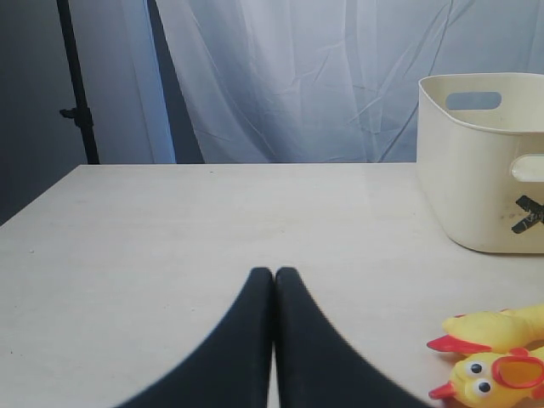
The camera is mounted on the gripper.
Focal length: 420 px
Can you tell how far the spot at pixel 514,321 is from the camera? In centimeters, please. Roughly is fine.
roughly 32 cm
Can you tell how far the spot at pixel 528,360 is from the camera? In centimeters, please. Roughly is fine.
roughly 28 cm
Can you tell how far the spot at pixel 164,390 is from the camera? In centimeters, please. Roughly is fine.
roughly 6 cm
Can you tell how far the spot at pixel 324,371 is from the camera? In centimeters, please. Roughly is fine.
roughly 7 cm
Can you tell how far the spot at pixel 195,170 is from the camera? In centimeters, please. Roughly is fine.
roughly 70 cm
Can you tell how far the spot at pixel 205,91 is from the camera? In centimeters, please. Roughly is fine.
roughly 93 cm
